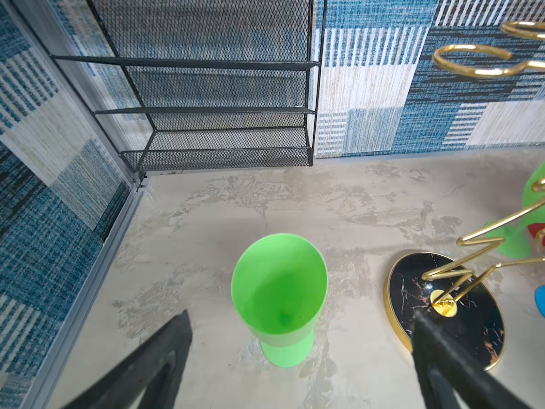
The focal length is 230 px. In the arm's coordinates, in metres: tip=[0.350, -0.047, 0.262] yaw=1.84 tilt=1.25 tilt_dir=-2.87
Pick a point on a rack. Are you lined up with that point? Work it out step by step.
Rack: pixel (216, 64)
Going straight down, the gripper lands at: (297, 404)
Error right in the picture ≈ -0.135 m
Error up in the picture ≈ 0.387 m
Picture right, in the arm's axes = (cos(yaw), sin(yaw)) = (cos(1.84), sin(1.84)) = (-0.266, 0.964)
Picture up, in the arm's axes = (-sin(yaw), cos(yaw)) = (-0.964, -0.266)
Move = error right * picture right + error up * picture up = -0.135 * (-0.266, 0.964) + 0.387 * (-0.964, -0.266) = (-0.337, -0.233) m
Goal = tip + move = (0.350, -0.047) + (-0.337, -0.233) = (0.013, -0.280) m
Length of the move = sqrt((-0.337)^2 + (-0.233)^2) = 0.410 m
Lined up (within 0.02 m)? 0.410 >= 0.02, so no
